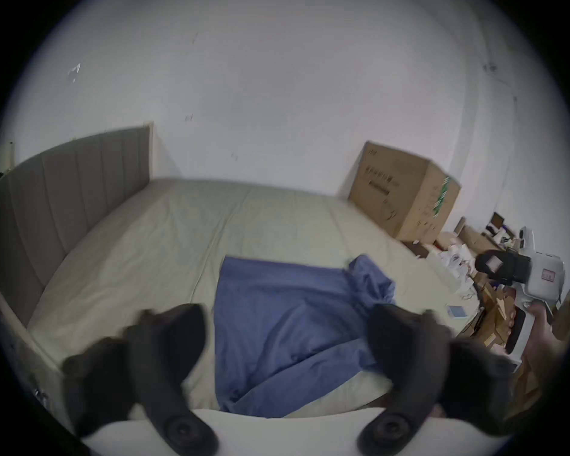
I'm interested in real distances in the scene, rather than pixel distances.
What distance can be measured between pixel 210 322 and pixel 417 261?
0.937 metres

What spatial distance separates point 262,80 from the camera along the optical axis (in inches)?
30.88

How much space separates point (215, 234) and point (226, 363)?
1.373ft

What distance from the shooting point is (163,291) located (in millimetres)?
325

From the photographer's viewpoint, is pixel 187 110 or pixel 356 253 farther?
pixel 187 110

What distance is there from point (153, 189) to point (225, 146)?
1.701 ft

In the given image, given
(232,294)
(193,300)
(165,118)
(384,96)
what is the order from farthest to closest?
1. (384,96)
2. (165,118)
3. (232,294)
4. (193,300)

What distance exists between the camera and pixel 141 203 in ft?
2.078

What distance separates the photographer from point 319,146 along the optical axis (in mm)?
1089

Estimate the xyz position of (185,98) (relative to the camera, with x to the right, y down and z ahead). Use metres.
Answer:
(-0.612, -0.797, 0.739)

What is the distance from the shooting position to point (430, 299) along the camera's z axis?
1.538ft

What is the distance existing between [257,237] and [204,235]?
18.6 centimetres

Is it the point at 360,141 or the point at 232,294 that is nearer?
the point at 232,294

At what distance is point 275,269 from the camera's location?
0.472 meters

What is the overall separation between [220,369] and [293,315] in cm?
19.9

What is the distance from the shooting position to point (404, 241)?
0.872 meters

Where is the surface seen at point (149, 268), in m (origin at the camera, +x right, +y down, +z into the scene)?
(-0.365, 0.109, 0.362)

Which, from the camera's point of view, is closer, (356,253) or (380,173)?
(356,253)

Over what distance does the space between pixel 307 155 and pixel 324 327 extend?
1056mm

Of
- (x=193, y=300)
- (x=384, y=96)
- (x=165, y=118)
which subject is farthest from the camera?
(x=384, y=96)

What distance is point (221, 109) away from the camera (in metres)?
0.840

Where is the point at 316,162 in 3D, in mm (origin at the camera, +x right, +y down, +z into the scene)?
(222, -463, 1149)

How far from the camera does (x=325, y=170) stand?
1.194 metres
